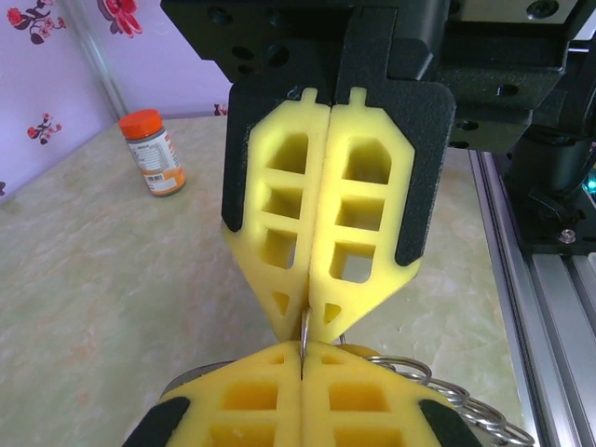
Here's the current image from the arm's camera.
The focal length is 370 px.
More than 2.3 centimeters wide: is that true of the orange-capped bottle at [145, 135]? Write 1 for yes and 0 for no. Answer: 1
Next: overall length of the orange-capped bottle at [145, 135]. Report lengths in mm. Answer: Somewhere around 115 millimeters.
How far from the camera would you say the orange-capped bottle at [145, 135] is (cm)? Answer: Around 45.8 centimeters.
